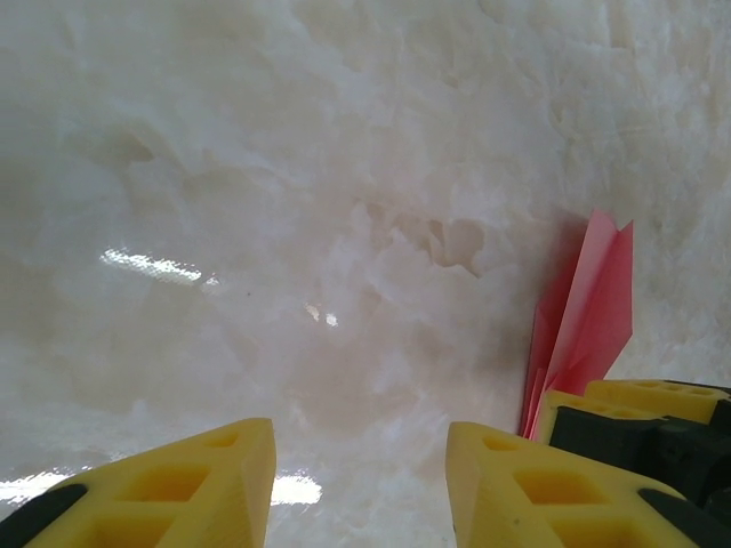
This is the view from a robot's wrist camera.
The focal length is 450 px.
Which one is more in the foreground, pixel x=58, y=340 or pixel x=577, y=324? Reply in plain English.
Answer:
Looking at pixel x=58, y=340 and pixel x=577, y=324, what sits nearer the lens is pixel x=58, y=340.
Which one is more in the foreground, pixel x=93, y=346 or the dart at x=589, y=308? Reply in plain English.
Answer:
Looking at pixel x=93, y=346 and the dart at x=589, y=308, what sits nearer the lens is pixel x=93, y=346.
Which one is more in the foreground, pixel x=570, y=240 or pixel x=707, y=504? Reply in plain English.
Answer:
Looking at pixel x=570, y=240 and pixel x=707, y=504, what sits nearer the lens is pixel x=707, y=504.
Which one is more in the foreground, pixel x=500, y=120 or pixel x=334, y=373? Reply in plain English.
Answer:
Looking at pixel x=500, y=120 and pixel x=334, y=373, what sits nearer the lens is pixel x=334, y=373.
